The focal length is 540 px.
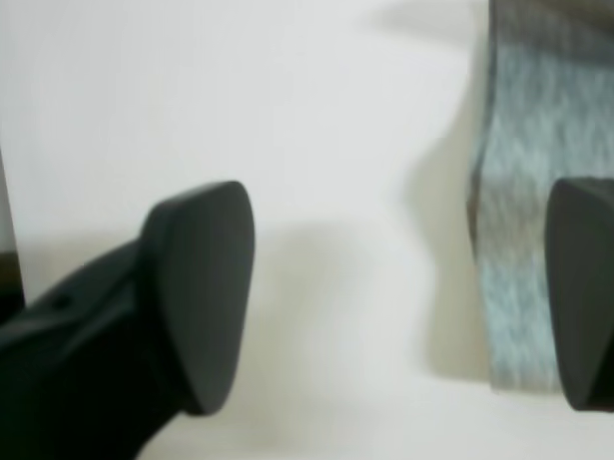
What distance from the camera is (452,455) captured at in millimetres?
210

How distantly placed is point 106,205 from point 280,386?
0.14m

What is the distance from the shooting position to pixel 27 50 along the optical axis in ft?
1.15

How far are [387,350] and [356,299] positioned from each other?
0.03 m

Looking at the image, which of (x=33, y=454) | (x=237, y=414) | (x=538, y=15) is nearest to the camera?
(x=33, y=454)

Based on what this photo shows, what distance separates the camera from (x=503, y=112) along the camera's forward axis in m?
0.19

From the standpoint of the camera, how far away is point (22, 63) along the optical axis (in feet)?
1.16

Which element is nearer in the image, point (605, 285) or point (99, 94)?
point (605, 285)

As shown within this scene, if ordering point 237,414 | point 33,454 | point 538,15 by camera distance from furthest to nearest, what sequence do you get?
1. point 237,414
2. point 538,15
3. point 33,454

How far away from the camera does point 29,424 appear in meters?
0.07

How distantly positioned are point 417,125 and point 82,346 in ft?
0.55

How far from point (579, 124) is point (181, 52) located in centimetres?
19.3

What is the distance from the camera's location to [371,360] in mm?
231

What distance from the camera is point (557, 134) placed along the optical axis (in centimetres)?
18.3

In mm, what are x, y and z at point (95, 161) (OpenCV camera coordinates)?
(-111, -37, 322)

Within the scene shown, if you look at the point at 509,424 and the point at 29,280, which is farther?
the point at 29,280

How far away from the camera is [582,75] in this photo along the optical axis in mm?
178

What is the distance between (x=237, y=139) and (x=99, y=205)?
3.96 inches

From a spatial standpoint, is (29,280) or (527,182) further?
(29,280)

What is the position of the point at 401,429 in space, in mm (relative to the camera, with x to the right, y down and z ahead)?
(40, 84, 223)

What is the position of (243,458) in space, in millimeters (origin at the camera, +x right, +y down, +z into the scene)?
(-30, 112, 274)

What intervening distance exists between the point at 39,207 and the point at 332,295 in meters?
0.20

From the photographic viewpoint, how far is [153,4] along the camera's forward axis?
293 millimetres
